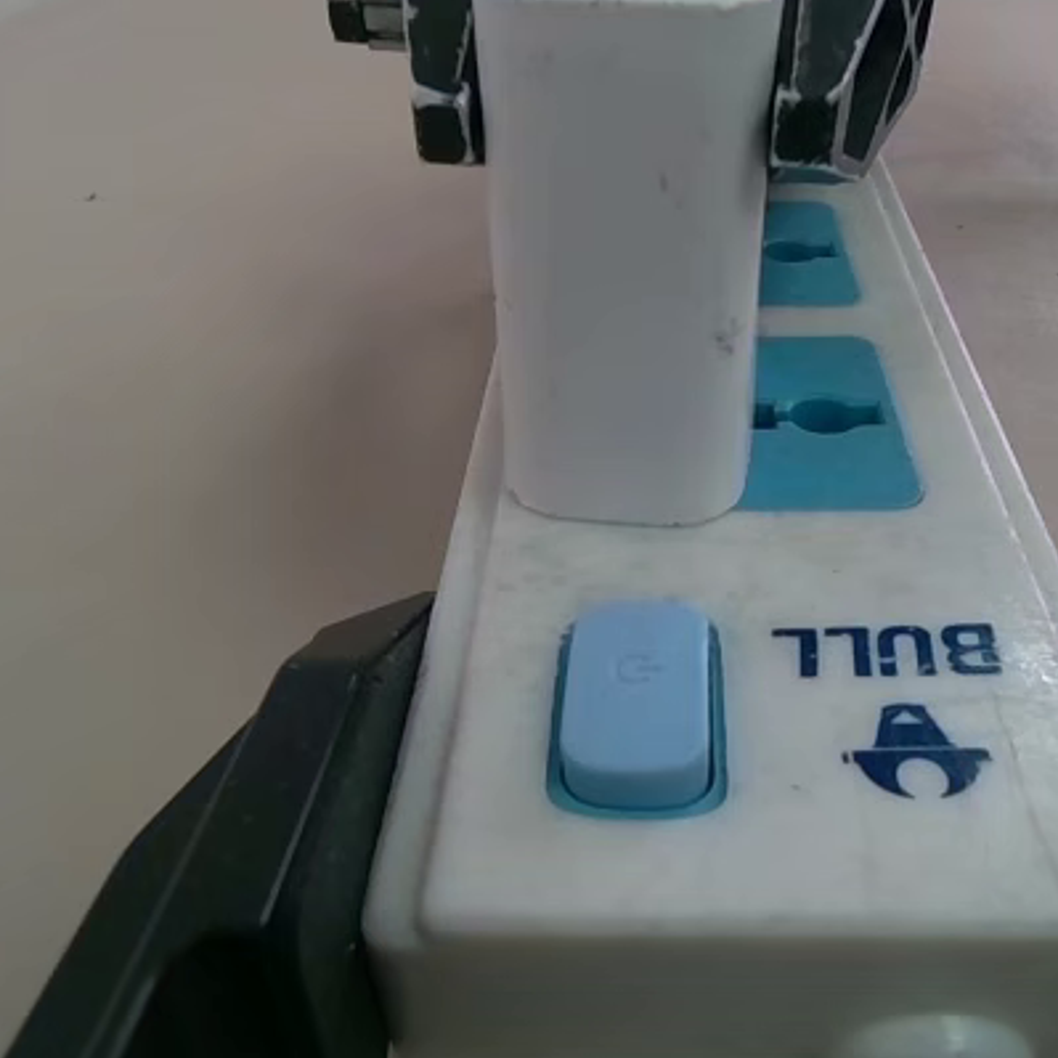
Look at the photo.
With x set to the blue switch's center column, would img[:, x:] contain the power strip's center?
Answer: yes
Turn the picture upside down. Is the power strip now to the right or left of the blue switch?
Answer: left
